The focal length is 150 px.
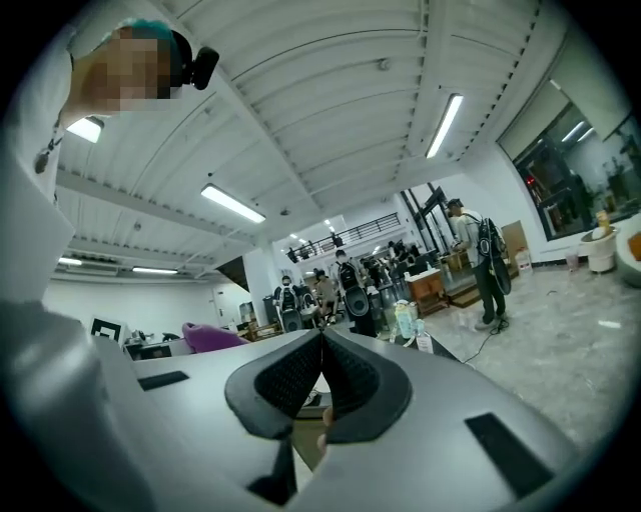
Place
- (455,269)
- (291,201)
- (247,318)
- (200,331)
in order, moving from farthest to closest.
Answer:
(247,318) > (455,269) > (291,201) > (200,331)

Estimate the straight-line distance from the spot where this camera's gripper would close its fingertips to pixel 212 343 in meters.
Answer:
0.171

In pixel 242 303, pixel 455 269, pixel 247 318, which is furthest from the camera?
pixel 242 303

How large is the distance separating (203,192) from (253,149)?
758mm

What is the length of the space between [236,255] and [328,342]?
436.6cm

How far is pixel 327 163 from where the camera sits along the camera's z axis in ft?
6.856

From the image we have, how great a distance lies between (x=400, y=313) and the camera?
769 mm

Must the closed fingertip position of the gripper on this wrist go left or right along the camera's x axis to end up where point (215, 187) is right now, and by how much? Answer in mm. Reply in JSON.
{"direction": "left", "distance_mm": 1209}

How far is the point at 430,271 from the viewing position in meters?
2.500

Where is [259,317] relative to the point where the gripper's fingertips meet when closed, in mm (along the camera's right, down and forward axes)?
(-1575, 1568, 3430)

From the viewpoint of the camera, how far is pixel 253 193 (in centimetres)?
219.6

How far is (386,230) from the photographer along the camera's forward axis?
166.28 inches

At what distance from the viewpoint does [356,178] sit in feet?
8.758

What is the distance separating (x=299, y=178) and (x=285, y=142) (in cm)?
58.1

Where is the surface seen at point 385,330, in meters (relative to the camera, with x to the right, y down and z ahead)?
(1.174, 1.431, 2.535)

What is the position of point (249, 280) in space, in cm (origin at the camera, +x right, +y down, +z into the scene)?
(-189.2, 69.7, 372.4)

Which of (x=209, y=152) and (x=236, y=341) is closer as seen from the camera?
(x=236, y=341)

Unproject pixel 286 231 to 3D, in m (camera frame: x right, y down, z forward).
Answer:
(-0.827, -0.531, 3.490)

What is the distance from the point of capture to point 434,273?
93.38 inches

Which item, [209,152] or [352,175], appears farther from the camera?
[352,175]

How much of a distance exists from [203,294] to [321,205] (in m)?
4.546

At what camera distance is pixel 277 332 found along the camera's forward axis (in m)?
3.211

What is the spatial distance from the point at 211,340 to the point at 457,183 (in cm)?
492.9

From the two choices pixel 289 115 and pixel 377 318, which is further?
pixel 377 318

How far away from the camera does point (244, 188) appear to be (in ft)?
6.609

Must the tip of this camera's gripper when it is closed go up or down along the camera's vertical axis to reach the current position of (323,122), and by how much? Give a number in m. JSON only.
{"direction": "up", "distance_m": 1.550}

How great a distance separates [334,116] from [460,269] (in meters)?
4.584
